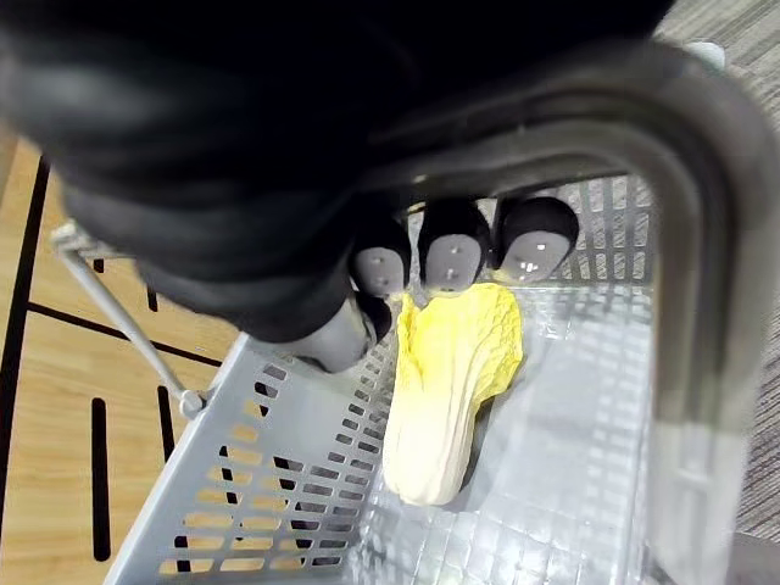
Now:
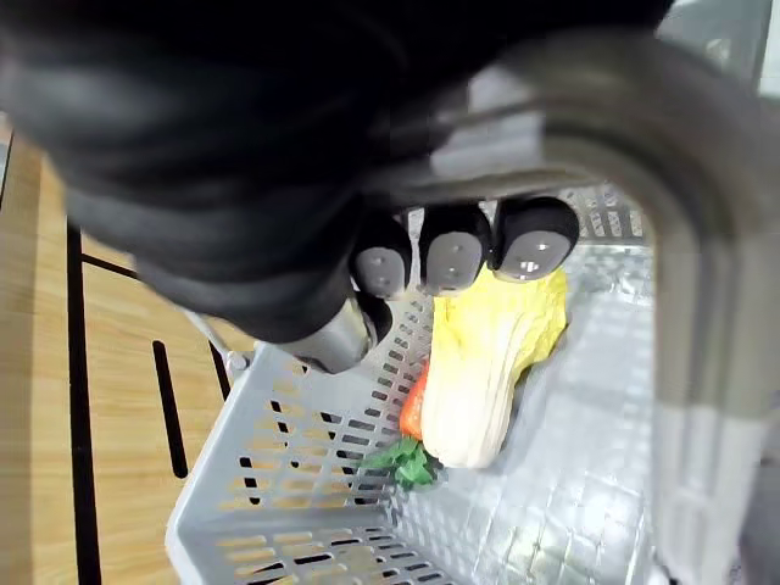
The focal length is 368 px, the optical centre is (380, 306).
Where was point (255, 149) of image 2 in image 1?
on the gripper
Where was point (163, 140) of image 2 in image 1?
on the gripper
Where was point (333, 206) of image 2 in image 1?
on the gripper
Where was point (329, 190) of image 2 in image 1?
on the gripper
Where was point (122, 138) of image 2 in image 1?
on the gripper
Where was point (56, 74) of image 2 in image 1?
on the gripper
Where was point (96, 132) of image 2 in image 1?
on the gripper
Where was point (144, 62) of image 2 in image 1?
on the gripper
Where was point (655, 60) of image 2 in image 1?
on the gripper
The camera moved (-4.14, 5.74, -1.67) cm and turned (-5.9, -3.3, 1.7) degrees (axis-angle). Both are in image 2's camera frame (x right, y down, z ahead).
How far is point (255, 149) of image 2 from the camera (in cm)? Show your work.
In image 1: it moves with the camera, so can't triangulate
Depth by eye ≈ 5.0 cm
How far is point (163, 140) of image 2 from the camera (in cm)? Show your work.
In image 1: it moves with the camera, so can't triangulate
Depth by eye ≈ 4.5 cm
